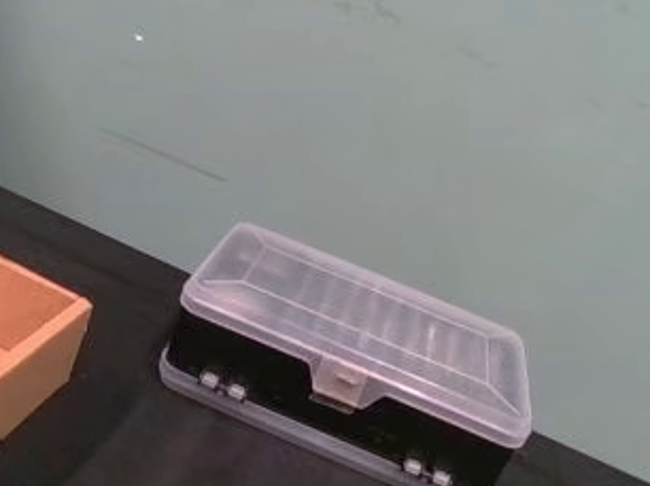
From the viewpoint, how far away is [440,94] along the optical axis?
661mm

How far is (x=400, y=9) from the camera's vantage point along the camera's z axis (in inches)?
25.47

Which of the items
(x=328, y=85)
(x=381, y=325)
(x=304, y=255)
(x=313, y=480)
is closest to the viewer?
(x=313, y=480)

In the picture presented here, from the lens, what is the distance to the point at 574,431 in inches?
28.59

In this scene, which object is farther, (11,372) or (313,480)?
(313,480)

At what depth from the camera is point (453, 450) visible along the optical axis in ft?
1.187

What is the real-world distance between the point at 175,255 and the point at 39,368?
0.462 meters

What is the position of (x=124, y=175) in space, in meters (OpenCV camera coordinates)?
(-0.182, -0.062, 0.747)

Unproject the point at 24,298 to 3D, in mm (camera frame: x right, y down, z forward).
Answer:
(-126, 23, 338)

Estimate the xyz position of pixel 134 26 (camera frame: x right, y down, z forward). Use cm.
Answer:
(-16.1, -18.3, 69.8)

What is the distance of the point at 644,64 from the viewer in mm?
621

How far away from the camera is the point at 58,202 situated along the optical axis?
77.3 centimetres

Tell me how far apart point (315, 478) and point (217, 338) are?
0.073 m

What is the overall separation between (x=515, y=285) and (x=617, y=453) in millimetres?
170

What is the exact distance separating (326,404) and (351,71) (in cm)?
37.0

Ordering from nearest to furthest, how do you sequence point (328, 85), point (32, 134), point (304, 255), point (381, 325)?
point (381, 325), point (304, 255), point (328, 85), point (32, 134)

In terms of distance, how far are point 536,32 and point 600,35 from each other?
4.3 cm

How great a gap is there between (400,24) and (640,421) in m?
0.375

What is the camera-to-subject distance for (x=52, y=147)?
755 millimetres

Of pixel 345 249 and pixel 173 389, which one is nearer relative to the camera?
pixel 173 389

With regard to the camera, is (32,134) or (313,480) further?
(32,134)

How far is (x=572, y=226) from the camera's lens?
66.9 cm

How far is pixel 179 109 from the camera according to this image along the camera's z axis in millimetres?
714
